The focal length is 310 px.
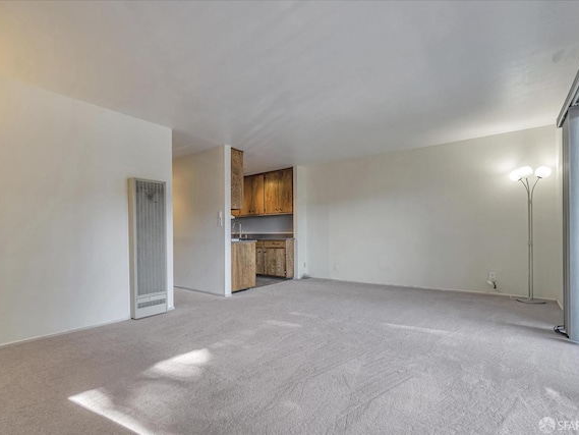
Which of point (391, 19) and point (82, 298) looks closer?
point (391, 19)

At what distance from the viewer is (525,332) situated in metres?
3.07

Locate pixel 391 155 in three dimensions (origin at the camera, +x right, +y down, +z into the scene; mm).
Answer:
(1915, -1171, 5813)

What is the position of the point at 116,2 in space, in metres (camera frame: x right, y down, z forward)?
(-1.04, -1.30, 1.82)

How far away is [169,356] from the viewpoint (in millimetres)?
2516

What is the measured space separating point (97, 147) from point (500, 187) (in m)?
5.58

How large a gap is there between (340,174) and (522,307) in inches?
147

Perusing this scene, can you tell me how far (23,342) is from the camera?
9.10 ft

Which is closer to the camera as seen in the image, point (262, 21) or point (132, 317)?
point (262, 21)

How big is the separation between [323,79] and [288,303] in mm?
2977

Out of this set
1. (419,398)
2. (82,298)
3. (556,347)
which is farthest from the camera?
(82,298)

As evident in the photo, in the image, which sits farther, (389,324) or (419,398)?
(389,324)

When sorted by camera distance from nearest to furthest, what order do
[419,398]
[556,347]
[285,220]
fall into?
[419,398], [556,347], [285,220]

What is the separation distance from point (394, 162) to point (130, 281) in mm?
4775

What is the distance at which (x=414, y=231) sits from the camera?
18.0 feet

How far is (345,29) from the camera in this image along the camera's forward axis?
2140 millimetres

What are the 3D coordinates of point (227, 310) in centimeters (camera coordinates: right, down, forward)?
(-83, 123, 403)

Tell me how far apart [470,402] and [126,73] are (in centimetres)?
355

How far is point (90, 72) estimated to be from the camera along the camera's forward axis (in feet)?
8.66

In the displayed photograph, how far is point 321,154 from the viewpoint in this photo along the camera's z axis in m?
5.84

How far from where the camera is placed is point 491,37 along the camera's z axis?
2277 mm

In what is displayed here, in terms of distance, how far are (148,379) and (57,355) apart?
1059 millimetres

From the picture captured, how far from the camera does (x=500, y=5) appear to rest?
196 centimetres
